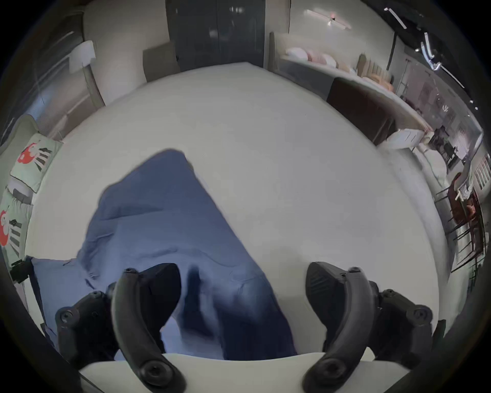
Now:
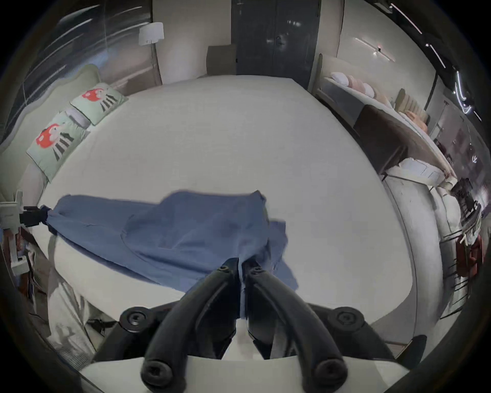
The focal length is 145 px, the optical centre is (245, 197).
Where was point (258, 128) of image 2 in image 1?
[212, 187]
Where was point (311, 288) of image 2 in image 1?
out of view
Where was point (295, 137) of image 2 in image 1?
[300, 190]
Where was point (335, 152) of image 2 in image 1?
[370, 199]
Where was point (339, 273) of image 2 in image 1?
out of view
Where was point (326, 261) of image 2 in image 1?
out of view
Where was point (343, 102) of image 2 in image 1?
[308, 79]
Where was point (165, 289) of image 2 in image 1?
out of view
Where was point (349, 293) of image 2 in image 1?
out of view
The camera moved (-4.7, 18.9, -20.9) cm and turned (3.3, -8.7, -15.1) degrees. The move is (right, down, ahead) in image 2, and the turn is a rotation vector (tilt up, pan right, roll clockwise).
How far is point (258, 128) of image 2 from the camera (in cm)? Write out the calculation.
Same point in image 1: (212, 187)
Lens distortion: too large to triangulate
Depth by eye ≈ 38.5 cm
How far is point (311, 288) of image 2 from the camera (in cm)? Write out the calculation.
Same point in image 1: out of view, so can't triangulate
Depth by eye ≈ 17.4 cm
